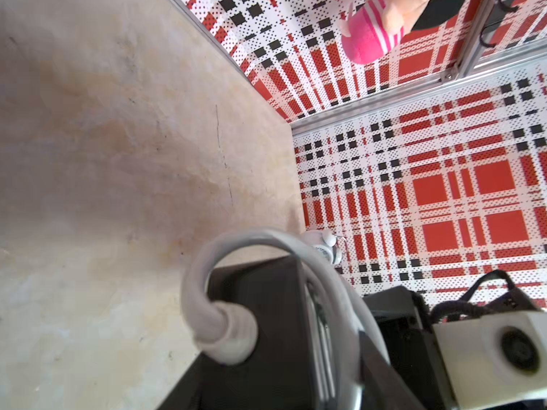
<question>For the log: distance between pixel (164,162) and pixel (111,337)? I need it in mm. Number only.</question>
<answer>158</answer>
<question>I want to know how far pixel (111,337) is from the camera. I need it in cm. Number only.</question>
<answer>19</answer>
